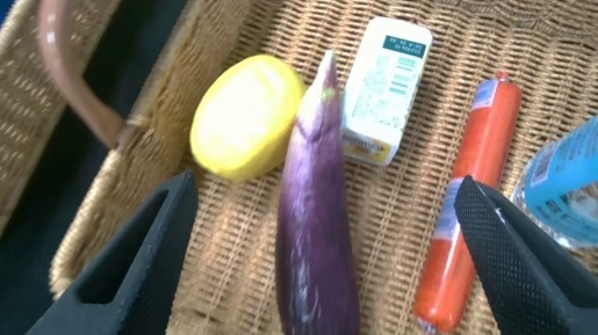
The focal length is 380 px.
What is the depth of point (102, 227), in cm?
20.5
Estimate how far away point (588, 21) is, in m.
0.259
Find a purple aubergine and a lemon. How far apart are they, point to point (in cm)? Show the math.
Purple aubergine: pixel (315, 275), depth ≈ 19.4 cm
Lemon: pixel (245, 115), depth ≈ 21.5 cm
Gap in the image plane ≈ 9.6 cm
Depth gap = 21.5 − 19.4 = 2.1 cm
Straight-line distance = √(gap in the image plane² + depth gap²) = √(9.6² + 2.1²) = 9.8 cm
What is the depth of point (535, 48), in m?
0.274
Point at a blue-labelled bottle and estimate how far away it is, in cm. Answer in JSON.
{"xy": [593, 190], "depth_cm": 17.4}
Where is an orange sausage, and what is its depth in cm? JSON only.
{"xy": [448, 271], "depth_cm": 21.8}
